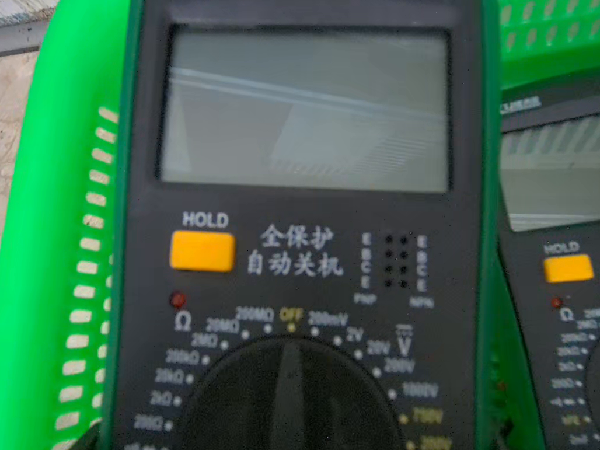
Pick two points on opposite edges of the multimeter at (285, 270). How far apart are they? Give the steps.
True size ≈ 7.3 cm
Edge pixels: (114, 267), (487, 274)
Size in pixels = √((487 − 114)² + (274 − 267)²) = 373 px
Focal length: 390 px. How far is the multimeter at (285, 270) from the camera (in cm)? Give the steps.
Distance = focal length × true size / size in pixels = 390 × 7.3 / 373 = 7.6 cm
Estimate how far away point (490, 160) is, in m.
0.077
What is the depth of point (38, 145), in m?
0.125
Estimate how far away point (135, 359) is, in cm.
7.6
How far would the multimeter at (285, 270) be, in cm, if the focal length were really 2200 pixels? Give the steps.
Distance = focal length × true size / size in pixels = 2200 × 7.3 / 373 = 43.1 cm
